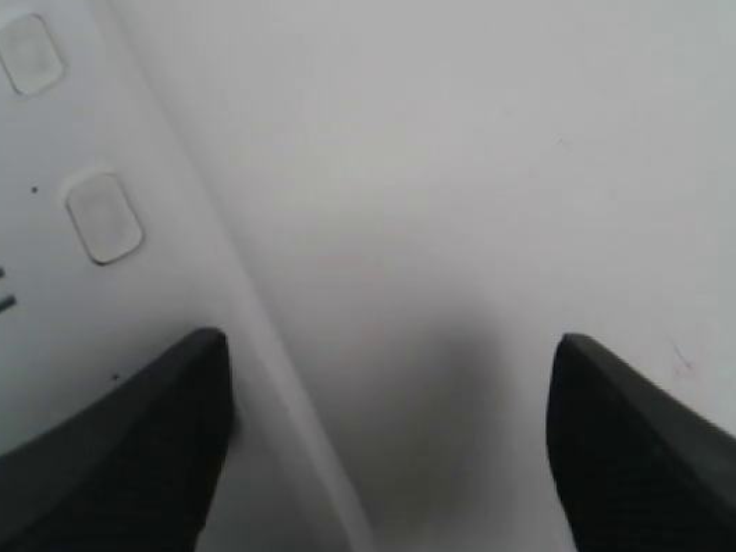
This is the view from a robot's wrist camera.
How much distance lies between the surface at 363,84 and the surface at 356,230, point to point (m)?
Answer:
0.033 meters
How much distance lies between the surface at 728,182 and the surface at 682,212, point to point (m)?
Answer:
0.011 meters
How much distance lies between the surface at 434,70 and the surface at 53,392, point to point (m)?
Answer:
0.100 meters
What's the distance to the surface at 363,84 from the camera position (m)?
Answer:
0.151 meters
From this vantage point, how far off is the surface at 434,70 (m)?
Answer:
0.150 meters
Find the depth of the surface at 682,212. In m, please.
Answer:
0.142 meters
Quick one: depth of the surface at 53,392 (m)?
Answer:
0.127 meters
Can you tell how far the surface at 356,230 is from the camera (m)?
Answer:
0.147 meters
